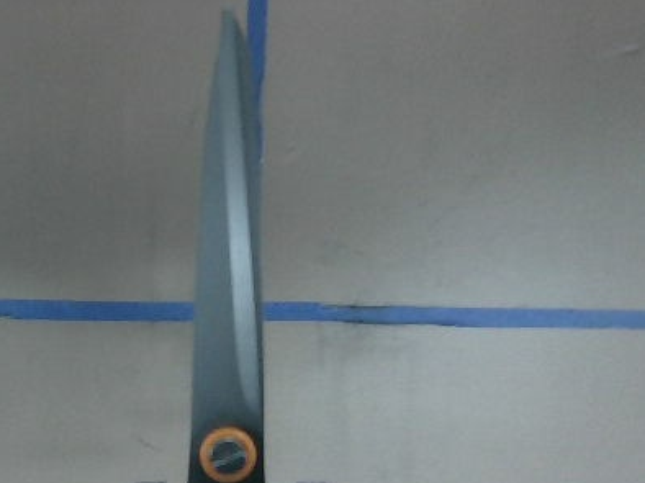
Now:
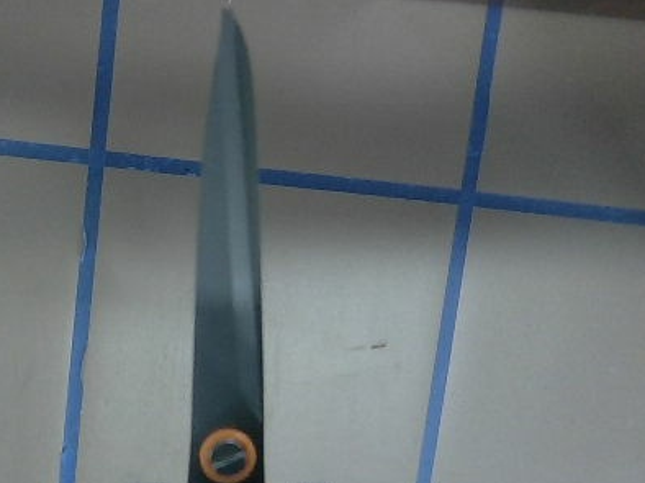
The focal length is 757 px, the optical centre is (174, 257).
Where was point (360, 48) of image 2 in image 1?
out of view
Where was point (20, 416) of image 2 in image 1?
[184, 172]
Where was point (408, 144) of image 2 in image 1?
out of view
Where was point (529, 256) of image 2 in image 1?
out of view
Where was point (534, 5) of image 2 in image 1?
out of view
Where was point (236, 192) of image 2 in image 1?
moved
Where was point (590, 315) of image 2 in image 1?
out of view
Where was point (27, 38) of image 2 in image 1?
out of view
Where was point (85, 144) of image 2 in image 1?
out of view
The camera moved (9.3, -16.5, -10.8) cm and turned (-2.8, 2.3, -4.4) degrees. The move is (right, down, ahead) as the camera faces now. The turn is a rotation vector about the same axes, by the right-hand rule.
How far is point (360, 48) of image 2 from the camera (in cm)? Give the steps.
Match in image 1: out of view, so can't triangulate
Estimated depth: about 47.3 cm
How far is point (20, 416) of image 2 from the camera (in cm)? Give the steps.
Match in image 1: (184, 172)
Lens distortion: small
Without the rotation = (184, 172) rotated by (2.8, -2.3, 4.4) degrees = (162, 134)
Shift in y = 134 - 416 = -282 px
Pixels from centre = 134 - 257 = -123 px
Depth = (focal length * move down - pixels from centre * move ahead) / shift = (757 * (-16.5) - (-123) * (-10.8)) / (-282) = (-12490.5 - 1328.4) / (-282) = -13818.9 / (-282) = 49.0 cm
